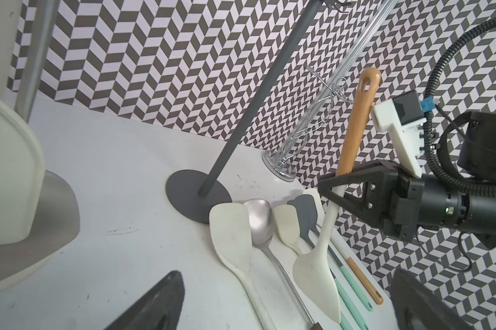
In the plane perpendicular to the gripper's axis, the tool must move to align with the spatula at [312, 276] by 4.9 centimetres to the right and 19.0 centimetres down.
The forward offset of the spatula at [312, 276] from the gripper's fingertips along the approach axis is 13.2 centimetres.
